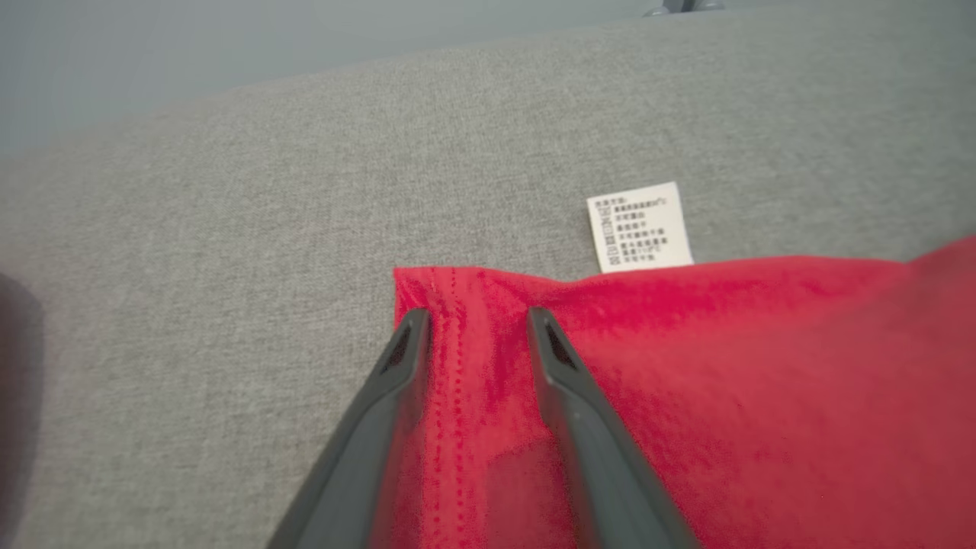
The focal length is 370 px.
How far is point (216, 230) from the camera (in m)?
0.134
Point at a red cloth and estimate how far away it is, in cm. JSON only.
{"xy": [781, 367], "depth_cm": 9.0}
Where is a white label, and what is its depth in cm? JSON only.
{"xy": [635, 216], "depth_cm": 11.5}
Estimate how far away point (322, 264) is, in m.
0.120
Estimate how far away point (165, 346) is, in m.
0.110
